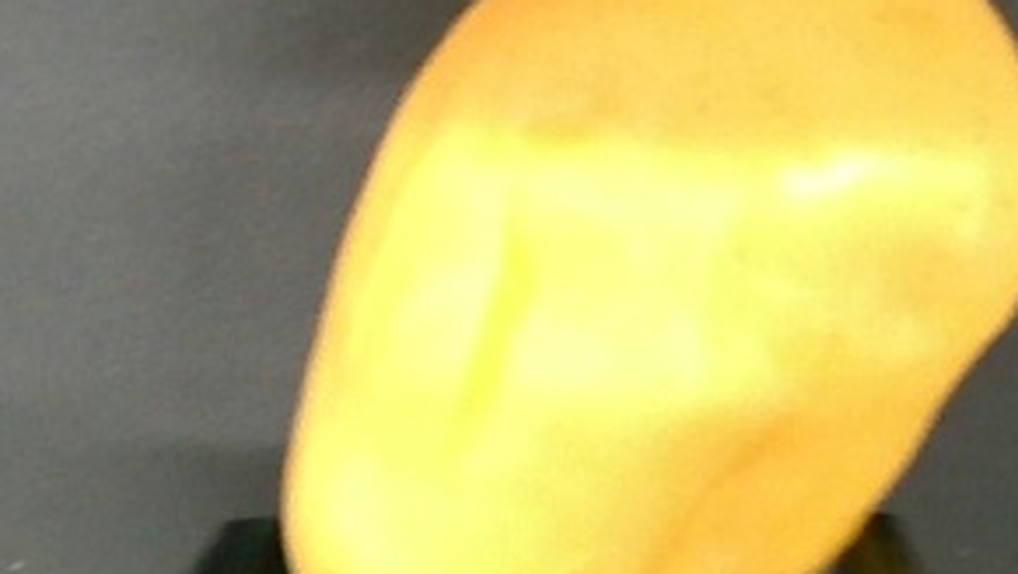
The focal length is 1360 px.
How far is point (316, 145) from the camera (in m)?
0.16
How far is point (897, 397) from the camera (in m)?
0.12
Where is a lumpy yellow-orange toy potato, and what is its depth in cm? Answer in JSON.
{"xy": [697, 229], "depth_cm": 11.5}
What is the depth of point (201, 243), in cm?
16.5
